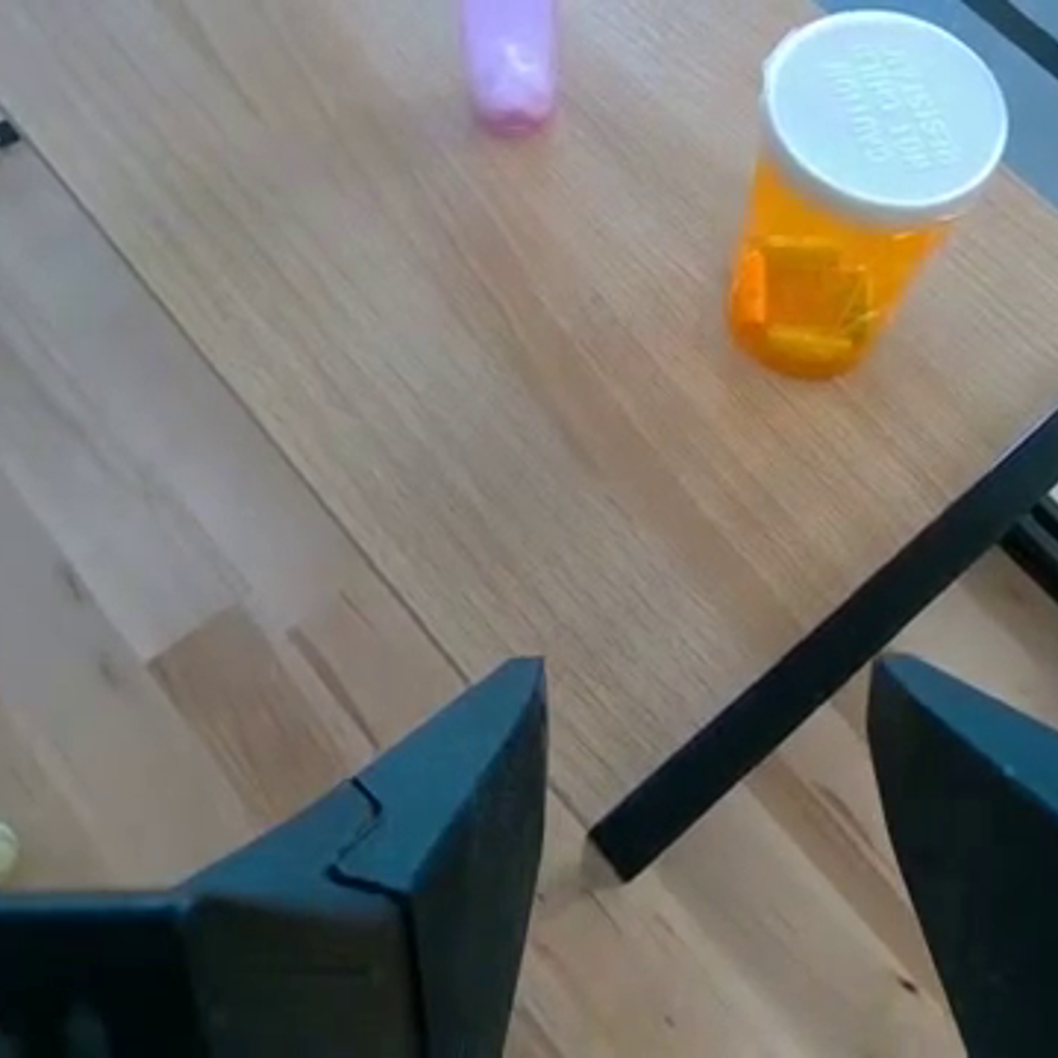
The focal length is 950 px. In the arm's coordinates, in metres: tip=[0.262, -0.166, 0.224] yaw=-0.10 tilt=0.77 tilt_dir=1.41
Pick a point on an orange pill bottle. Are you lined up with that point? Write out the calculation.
Orange pill bottle: pixel (880, 104)
Where the gripper would land, going straight down: (679, 770)
Error right in the picture ≈ 0.035 m
Error up in the picture ≈ 0.113 m
Picture right, in the arm's axes = (cos(yaw), sin(yaw)) = (cos(-0.10), sin(-0.10)) = (0.995, -0.100)
Picture up, in the arm's axes = (-sin(yaw), cos(yaw)) = (0.100, 0.995)
Move = error right × picture right + error up × picture up = 0.035 × (0.995, -0.100) + 0.113 × (0.100, 0.995) = (0.046, 0.109) m
Goal = tip + move = (0.262, -0.166) + (0.046, 0.109) = (0.308, -0.057) m
Distance to move = √(0.046² + 0.109²) = 0.118 m
Lined up (within 0.02 m)? 0.118 ≥ 0.02, so no
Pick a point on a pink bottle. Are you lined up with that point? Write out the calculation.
Pink bottle: pixel (518, 63)
Where the gripper would land, going straight down: (679, 770)
Error right in the picture ≈ -0.036 m
Error up in the picture ≈ 0.167 m
Picture right, in the arm's axes = (cos(yaw), sin(yaw)) = (cos(-0.10), sin(-0.10)) = (0.995, -0.100)
Picture up, in the arm's axes = (-sin(yaw), cos(yaw)) = (0.100, 0.995)
Move = error right × picture right + error up × picture up = -0.036 × (0.995, -0.100) + 0.167 × (0.100, 0.995) = (-0.019, 0.170) m
Goal = tip + move = (0.262, -0.166) + (-0.019, 0.170) = (0.243, 0.004) m
Distance to move = √((-0.019)² + 0.170²) = 0.171 m
Lined up (within 0.02 m)? 0.171 ≥ 0.02, so no
